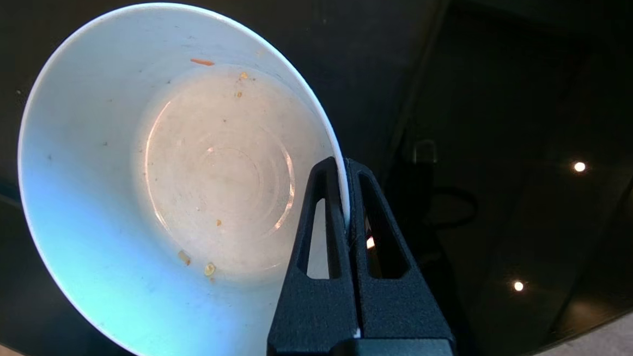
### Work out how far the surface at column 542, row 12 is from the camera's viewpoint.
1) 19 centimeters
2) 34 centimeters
1)

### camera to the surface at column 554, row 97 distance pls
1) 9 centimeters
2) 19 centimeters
2)

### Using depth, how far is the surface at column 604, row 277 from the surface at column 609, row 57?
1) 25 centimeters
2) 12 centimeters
2)

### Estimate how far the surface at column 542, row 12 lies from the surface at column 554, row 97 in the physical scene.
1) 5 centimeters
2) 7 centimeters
1)

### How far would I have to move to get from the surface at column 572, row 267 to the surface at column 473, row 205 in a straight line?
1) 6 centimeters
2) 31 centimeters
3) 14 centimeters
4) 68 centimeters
1)

